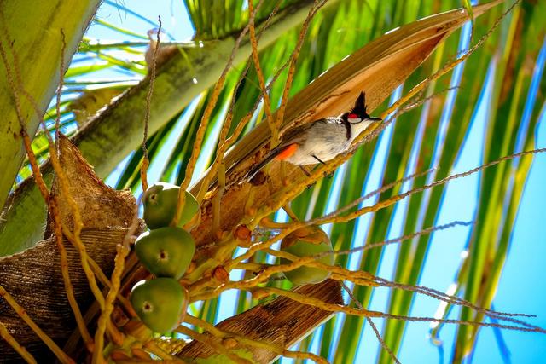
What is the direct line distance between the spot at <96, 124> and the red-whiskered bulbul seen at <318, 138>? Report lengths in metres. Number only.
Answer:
0.290
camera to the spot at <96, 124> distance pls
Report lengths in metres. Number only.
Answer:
1.470
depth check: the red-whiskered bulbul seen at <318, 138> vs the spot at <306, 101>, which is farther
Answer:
red-whiskered bulbul seen at <318, 138>
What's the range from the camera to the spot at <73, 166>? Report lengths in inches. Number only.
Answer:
47.9
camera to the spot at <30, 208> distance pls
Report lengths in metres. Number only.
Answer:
1.333
